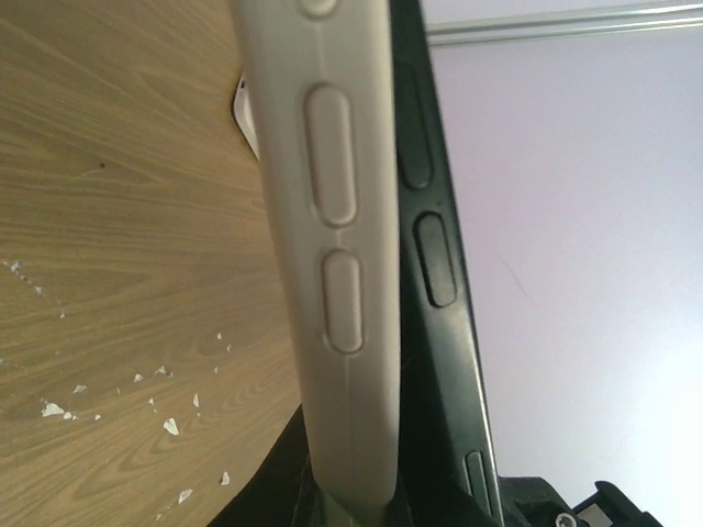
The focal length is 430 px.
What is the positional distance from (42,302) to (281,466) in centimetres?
23.2

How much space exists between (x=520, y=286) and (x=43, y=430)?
26.42 inches

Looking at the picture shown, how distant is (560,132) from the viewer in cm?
69.9

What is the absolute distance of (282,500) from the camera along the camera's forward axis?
0.206 feet

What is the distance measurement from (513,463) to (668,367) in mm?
292

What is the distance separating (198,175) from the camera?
0.365 metres

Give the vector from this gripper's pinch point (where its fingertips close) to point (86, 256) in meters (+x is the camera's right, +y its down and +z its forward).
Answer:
(-0.162, -0.041, 0.166)

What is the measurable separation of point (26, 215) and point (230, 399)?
267 mm

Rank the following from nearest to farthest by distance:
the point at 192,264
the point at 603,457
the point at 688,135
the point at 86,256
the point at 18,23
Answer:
the point at 18,23 < the point at 86,256 < the point at 192,264 < the point at 688,135 < the point at 603,457

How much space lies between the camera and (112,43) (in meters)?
0.272

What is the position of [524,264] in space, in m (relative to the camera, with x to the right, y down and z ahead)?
(0.293, -0.007, 0.721)

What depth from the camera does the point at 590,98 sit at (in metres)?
0.685

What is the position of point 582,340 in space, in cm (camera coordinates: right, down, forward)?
(38.1, 11.9, 70.1)

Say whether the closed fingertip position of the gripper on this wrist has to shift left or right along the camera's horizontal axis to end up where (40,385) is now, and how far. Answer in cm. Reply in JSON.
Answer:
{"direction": "left", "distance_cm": 17.3}

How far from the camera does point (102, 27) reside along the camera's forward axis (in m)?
0.264

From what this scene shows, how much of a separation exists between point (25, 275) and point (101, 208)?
0.206ft

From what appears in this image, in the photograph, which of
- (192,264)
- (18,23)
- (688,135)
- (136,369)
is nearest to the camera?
(18,23)

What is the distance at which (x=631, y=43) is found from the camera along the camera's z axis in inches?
26.24

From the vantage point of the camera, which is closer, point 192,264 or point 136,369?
point 136,369

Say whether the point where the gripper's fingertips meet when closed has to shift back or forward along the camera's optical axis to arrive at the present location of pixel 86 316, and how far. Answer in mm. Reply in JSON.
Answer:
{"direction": "forward", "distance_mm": 169}

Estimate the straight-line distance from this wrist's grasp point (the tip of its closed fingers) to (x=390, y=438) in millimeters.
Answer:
38

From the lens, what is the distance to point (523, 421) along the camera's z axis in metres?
0.732

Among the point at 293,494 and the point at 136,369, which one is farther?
the point at 136,369

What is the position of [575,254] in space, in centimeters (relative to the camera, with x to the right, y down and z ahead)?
(36.8, -2.3, 70.0)

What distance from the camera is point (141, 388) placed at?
31.1cm

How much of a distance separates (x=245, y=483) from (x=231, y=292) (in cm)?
37.9

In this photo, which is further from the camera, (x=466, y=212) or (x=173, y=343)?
(x=466, y=212)
